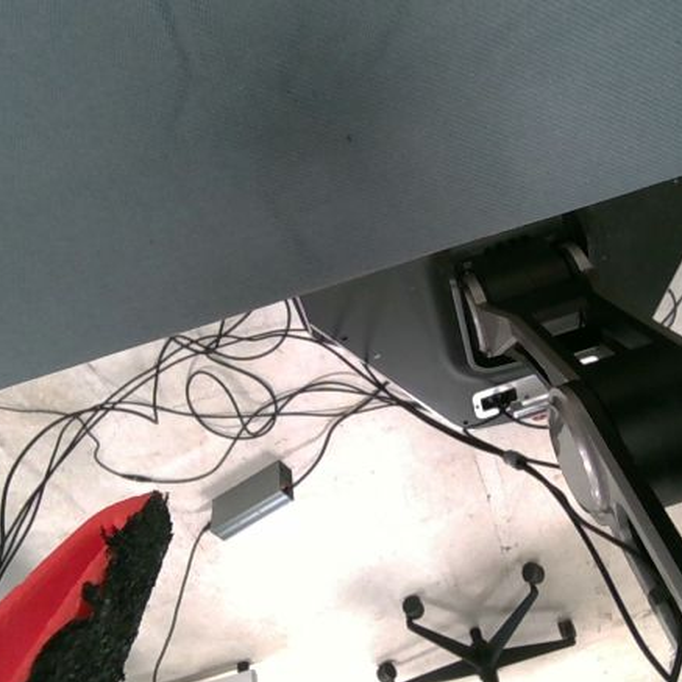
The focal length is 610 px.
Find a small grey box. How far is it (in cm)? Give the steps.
Position in the image: (258, 495)
Opposite edges: (210, 524), (291, 476)
Size in the image = √((291 − 210)² + (524 − 476)²) = 94 px
Actual size ≈ 23.0 cm
Depth = focal length × actual size ÷ size in the image = 610 × 23.0 ÷ 94 = 149.3 cm
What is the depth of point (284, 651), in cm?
194.4
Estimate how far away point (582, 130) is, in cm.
17.3
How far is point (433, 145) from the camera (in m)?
0.168
